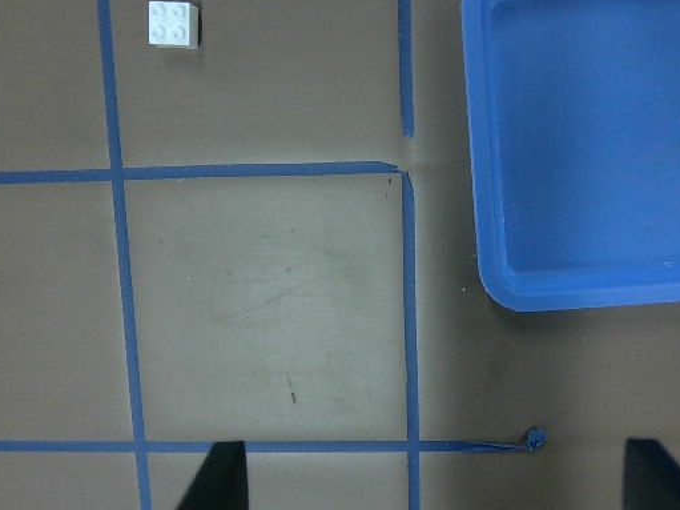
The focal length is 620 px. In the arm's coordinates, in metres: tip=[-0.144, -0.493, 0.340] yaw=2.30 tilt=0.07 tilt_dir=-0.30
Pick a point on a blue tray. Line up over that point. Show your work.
Blue tray: at (640, 69)
Spot straight below the gripper: (430, 235)
Error right in the image: about 0.162 m
Error up in the image: about 0.130 m
Image right, in the arm's axes = (cos(yaw), sin(yaw)) = (cos(2.30), sin(2.30)) = (-0.666, 0.746)
Image up, in the arm's axes = (-sin(yaw), cos(yaw)) = (-0.746, -0.666)
Move = error right * image right + error up * image up = 0.162 * (-0.666, 0.746) + 0.130 * (-0.746, -0.666) = (-0.205, 0.034) m
Target = tip + move = (-0.144, -0.493) + (-0.205, 0.034) = (-0.349, -0.459) m
Length of the move = sqrt((-0.205)^2 + 0.034^2) = 0.208 m
Already lined up (within 0.02 m)? 0.208 >= 0.02, so no
